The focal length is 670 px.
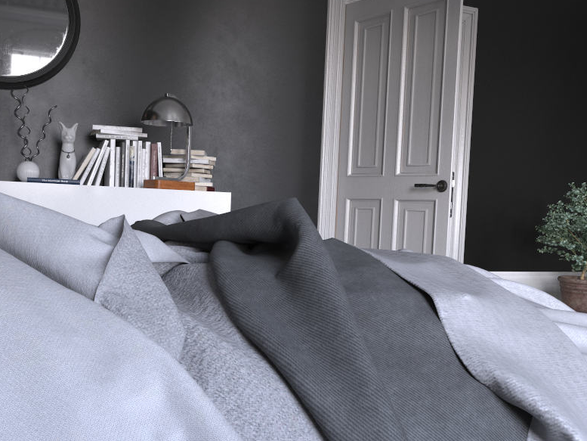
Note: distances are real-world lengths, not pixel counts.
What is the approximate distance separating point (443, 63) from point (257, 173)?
4.93 feet

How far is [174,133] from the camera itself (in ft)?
15.4

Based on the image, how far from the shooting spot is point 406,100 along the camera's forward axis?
4.75 metres

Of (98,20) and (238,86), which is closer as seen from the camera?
(98,20)

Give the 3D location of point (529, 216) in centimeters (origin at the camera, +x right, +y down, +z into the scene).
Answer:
(210, -3, 606)

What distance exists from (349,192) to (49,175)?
2.18 metres

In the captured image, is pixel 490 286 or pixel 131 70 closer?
pixel 490 286

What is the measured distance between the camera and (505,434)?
0.89 m

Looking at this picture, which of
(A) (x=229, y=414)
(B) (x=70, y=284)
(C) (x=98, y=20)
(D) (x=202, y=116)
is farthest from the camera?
(D) (x=202, y=116)

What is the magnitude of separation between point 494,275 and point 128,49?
370 centimetres

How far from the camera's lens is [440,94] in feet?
14.8

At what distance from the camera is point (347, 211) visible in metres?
5.16

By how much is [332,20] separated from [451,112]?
131 cm

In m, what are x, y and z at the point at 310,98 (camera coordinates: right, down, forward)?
(0.12, -0.92, 5.13)

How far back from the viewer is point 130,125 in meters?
4.58

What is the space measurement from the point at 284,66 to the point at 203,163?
44.5 inches

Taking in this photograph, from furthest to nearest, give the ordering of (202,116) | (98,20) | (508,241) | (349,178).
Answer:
(508,241), (349,178), (202,116), (98,20)

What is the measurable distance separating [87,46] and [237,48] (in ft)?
3.48

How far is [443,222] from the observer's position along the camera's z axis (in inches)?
175

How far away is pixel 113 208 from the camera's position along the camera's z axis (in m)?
3.91

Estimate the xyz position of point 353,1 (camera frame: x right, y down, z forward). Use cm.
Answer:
(46, -169, 525)

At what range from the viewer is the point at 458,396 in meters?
0.90

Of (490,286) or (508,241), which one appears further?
(508,241)
